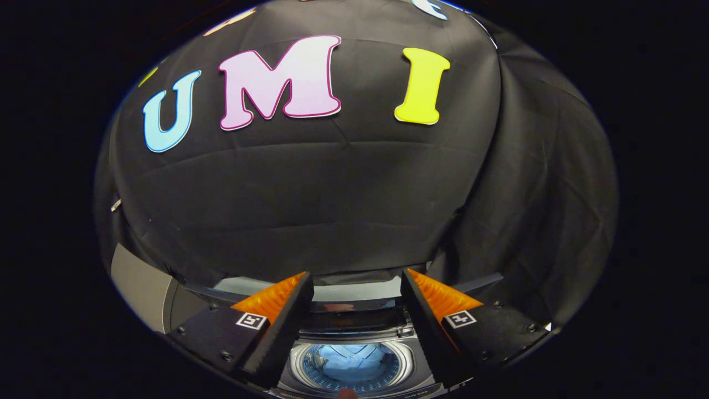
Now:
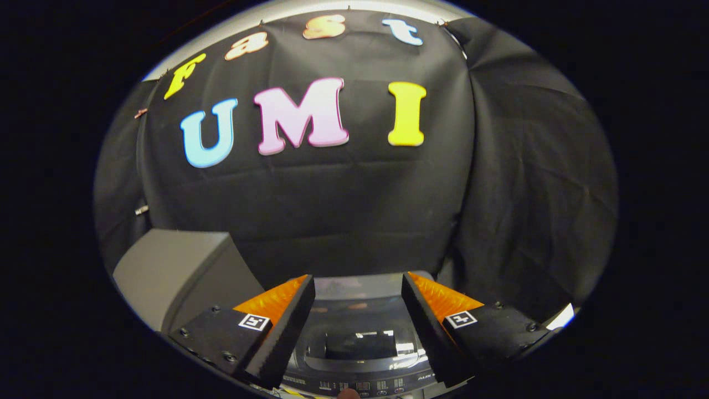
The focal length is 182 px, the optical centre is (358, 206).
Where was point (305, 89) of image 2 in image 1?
[286, 48]
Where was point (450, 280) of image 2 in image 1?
[441, 278]
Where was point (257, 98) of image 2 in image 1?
[223, 65]
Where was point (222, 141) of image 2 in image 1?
[180, 119]
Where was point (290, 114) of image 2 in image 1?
[262, 79]
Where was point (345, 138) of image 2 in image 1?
[336, 108]
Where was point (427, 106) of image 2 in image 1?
[448, 81]
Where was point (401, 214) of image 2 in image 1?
[399, 206]
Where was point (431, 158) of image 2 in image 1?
[444, 143]
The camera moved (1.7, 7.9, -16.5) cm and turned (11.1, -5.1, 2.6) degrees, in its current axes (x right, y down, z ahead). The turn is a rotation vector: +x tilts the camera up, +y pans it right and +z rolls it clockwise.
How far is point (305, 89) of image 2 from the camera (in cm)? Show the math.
Same point in image 1: (286, 48)
Lens distortion: too large to triangulate
Depth ≈ 53.0 cm
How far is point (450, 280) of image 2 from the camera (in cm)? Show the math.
Same point in image 1: (441, 278)
Lens distortion: too large to triangulate
Depth ≈ 93.3 cm
